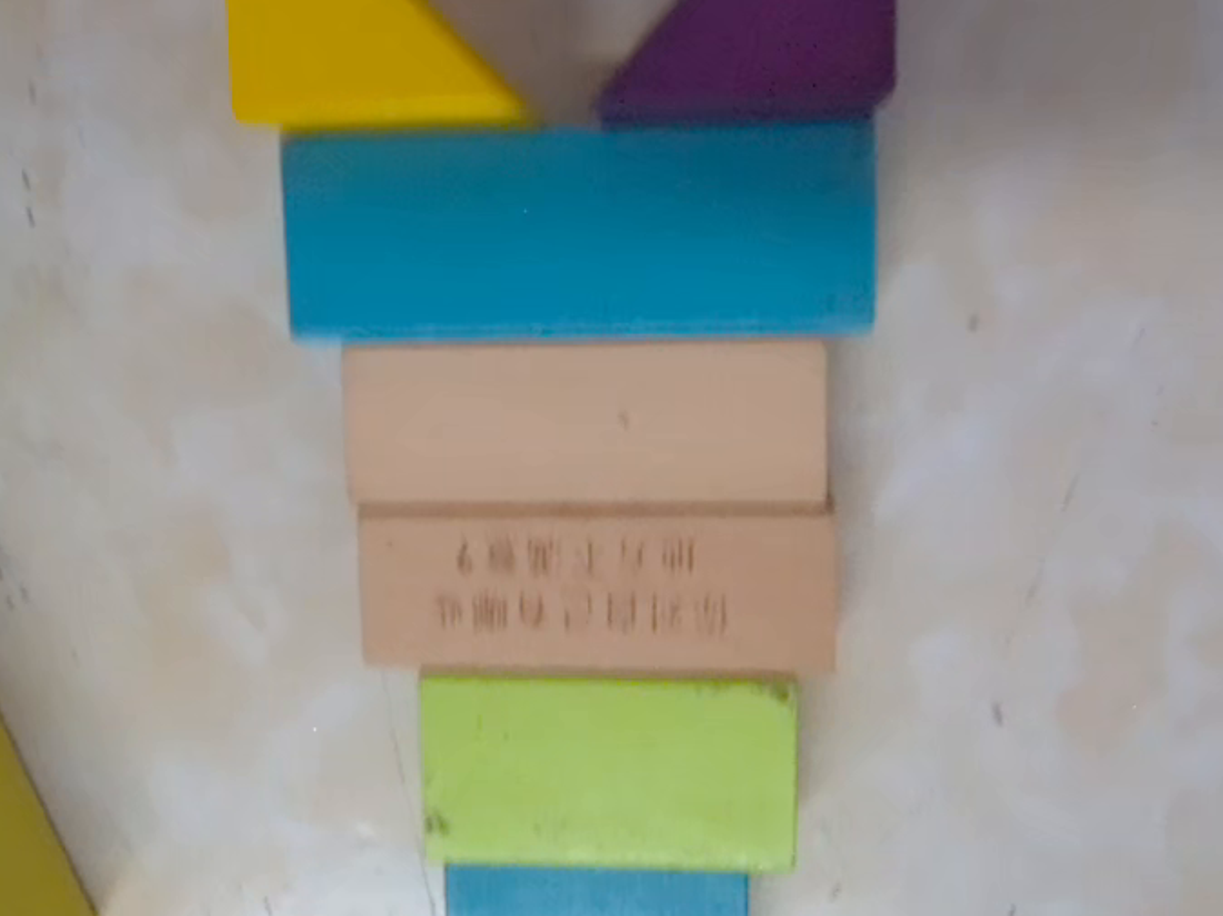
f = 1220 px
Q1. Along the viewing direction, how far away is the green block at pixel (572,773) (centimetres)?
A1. 19.4 centimetres.

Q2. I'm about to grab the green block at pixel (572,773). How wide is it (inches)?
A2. 1.1 inches.

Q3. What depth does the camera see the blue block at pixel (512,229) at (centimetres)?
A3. 18.3 centimetres.

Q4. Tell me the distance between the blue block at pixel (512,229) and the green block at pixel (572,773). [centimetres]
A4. 8.0 centimetres.

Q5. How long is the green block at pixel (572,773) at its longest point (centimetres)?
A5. 5.9 centimetres.

